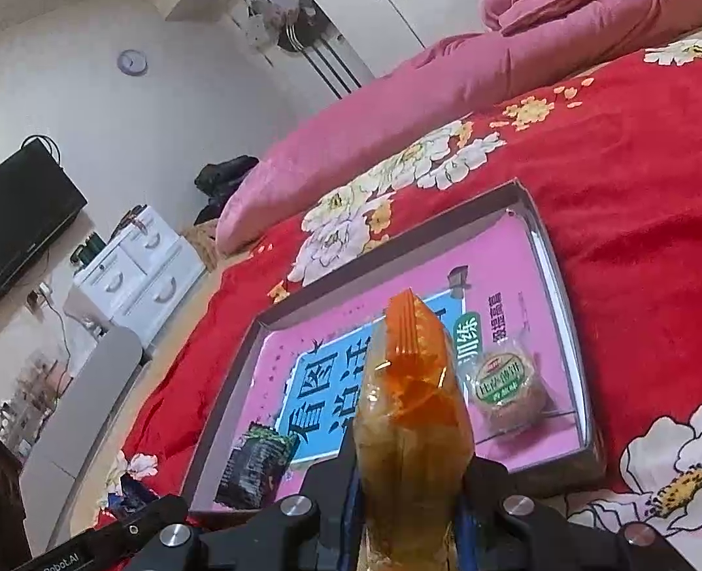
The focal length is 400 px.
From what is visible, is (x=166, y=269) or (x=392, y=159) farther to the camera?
(x=166, y=269)

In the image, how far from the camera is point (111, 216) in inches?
72.81

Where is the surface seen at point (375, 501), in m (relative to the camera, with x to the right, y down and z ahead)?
(0.004, 0.049, 0.082)

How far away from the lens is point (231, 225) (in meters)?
0.952

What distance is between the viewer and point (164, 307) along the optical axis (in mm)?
1596

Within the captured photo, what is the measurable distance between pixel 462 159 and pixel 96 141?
2.270 metres

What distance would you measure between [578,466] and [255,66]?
3.789 meters

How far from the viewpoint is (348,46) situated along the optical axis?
2.897 metres

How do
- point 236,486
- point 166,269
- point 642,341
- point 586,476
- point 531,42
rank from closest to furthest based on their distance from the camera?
point 586,476, point 642,341, point 236,486, point 531,42, point 166,269

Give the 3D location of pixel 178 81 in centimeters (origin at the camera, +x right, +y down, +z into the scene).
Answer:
(-128.8, -148.7, 246.1)

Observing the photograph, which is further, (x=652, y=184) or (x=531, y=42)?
(x=531, y=42)

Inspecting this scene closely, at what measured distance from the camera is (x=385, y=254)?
1.162 feet

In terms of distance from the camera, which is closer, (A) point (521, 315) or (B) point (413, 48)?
(A) point (521, 315)

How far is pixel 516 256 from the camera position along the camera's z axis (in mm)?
258

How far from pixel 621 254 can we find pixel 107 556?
0.322 meters

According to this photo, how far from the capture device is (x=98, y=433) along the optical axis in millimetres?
1148

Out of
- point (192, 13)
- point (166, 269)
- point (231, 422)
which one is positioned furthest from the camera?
point (192, 13)

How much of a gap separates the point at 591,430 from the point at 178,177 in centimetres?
257.0

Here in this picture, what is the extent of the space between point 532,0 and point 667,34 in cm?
24.6

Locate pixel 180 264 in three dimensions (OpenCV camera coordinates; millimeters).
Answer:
(-786, -108, 1726)

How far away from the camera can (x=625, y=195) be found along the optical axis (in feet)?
0.706

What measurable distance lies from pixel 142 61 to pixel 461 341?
3.019m

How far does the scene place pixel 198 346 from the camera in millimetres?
599
